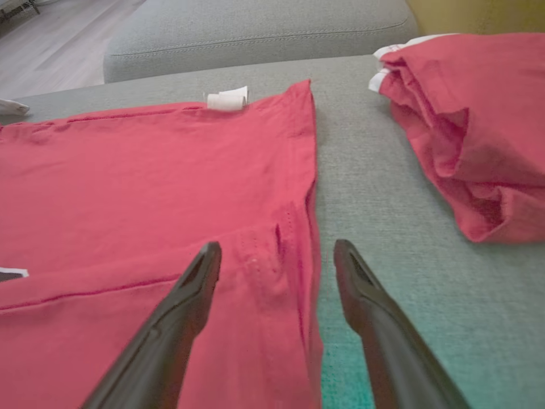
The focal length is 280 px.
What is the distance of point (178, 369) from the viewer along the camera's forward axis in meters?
0.065

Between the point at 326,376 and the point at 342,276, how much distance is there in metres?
0.042

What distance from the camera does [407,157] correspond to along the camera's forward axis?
0.554 ft

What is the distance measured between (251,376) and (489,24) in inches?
19.05

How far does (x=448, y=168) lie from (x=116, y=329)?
17.0cm

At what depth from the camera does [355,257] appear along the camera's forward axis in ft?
0.310

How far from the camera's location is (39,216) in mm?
163

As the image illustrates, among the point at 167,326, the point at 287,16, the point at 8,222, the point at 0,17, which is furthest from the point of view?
the point at 0,17

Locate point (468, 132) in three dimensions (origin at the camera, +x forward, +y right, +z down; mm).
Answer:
(118, 82, -30)

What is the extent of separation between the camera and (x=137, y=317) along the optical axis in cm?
11.8

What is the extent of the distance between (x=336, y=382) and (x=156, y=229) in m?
0.111

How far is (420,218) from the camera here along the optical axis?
140mm

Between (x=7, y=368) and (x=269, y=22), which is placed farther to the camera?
(x=269, y=22)

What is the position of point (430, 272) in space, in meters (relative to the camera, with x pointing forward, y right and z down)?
(0.122, 0.070, 0.030)

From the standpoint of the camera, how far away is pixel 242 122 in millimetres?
204

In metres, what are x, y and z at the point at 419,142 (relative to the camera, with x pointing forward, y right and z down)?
(0.152, 0.079, -0.033)

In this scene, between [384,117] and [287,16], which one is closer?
[384,117]

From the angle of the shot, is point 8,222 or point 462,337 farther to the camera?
point 8,222

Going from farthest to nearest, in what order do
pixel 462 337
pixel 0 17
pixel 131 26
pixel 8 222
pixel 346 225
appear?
pixel 0 17
pixel 131 26
pixel 8 222
pixel 346 225
pixel 462 337

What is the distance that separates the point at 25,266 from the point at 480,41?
296 mm

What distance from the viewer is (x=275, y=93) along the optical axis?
236mm

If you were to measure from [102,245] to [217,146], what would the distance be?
0.299 feet

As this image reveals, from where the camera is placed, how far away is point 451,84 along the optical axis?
143mm
